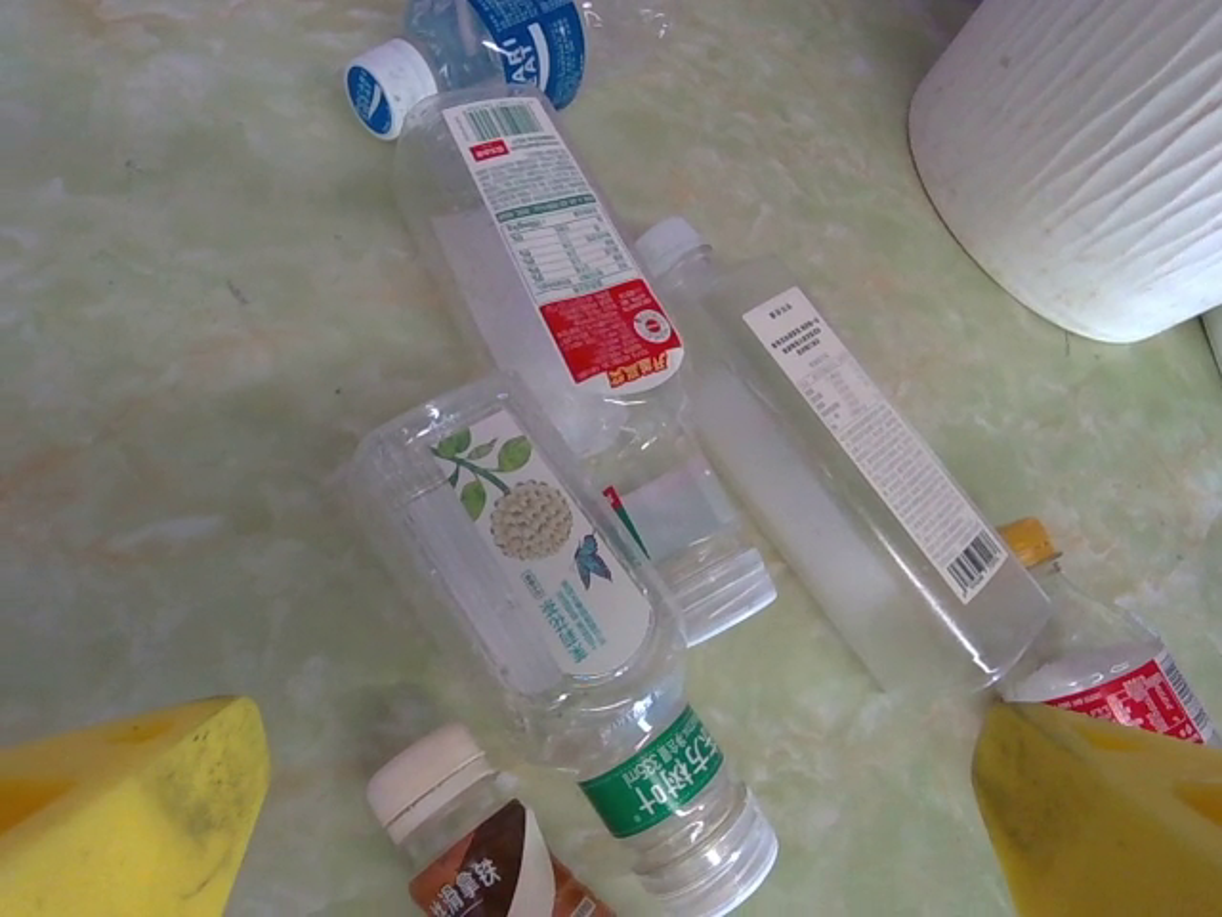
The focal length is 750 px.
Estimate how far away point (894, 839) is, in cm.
27.1
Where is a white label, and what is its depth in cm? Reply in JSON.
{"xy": [884, 447], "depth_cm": 26.6}
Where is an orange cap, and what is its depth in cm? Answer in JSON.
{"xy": [1028, 539], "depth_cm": 29.8}
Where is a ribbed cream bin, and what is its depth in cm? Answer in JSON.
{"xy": [1066, 119], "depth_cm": 36.0}
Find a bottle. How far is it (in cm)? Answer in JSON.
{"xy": [913, 577], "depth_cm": 25.6}
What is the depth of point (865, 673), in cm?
29.6
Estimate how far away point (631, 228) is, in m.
0.343
